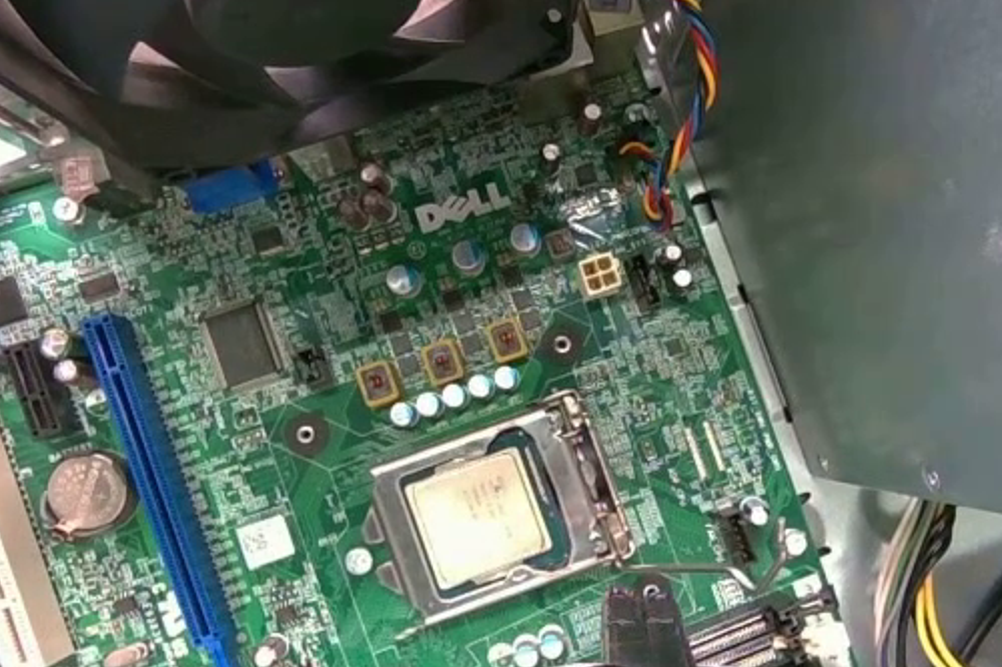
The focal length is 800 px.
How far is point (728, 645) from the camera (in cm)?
22.3
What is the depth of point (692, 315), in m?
0.23
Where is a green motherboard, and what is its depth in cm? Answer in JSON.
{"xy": [281, 337], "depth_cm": 22.0}
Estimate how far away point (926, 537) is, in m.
0.22
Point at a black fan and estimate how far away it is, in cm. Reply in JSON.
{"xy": [201, 23], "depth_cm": 12.2}
